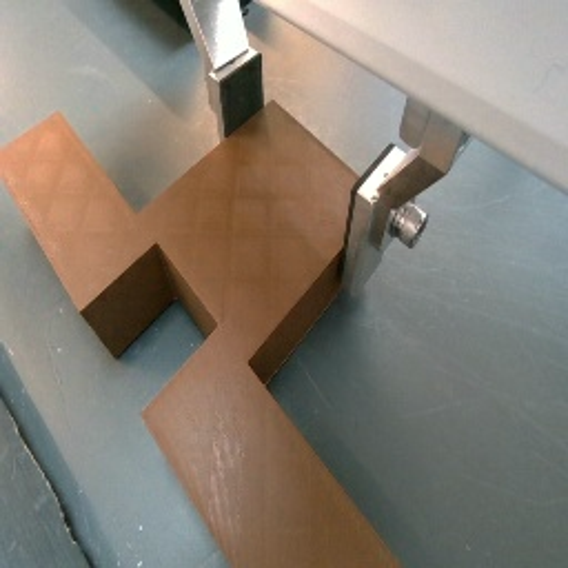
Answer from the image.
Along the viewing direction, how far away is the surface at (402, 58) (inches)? 3 in
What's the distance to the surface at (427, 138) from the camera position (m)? 0.09 m
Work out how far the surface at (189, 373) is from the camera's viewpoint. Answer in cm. 11 cm
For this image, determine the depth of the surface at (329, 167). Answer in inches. 6 in
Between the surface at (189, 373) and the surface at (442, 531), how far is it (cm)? 9 cm
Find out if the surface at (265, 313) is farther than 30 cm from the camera No
